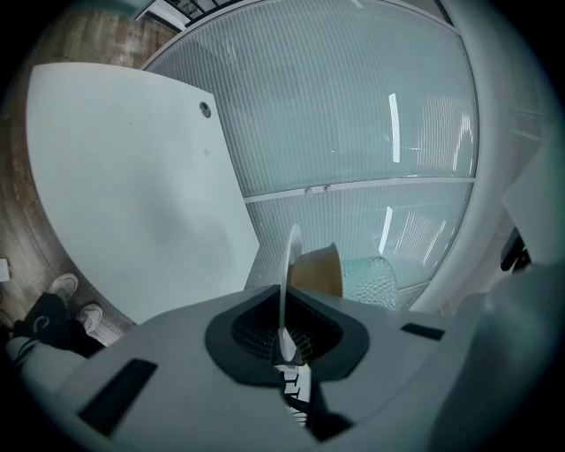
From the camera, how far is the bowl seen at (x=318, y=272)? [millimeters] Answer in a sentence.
The camera sees the bowl seen at (x=318, y=272) at a depth of 109 millimeters.
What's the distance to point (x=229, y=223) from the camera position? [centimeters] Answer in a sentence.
The camera is separated from point (x=229, y=223) by 50.4 centimeters.
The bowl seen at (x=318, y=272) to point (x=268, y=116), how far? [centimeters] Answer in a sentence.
The segment joining the bowl seen at (x=318, y=272) and point (x=268, y=116) has a length of 64.2 centimeters.
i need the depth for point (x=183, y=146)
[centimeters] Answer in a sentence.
Measured from the camera, point (x=183, y=146) is 28.3 centimeters away.
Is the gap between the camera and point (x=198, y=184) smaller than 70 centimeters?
yes
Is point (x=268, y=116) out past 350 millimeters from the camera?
yes
